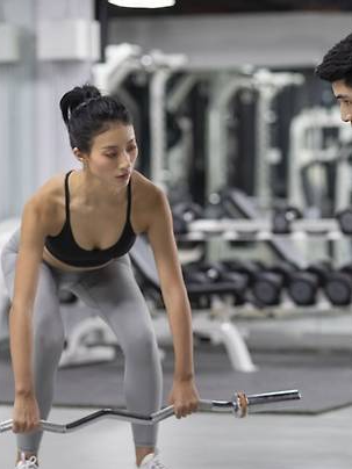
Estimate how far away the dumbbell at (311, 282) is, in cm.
1071.0
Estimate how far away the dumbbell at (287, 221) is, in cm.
1133.9
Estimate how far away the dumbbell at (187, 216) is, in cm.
1161.5
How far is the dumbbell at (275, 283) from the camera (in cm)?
1079.3
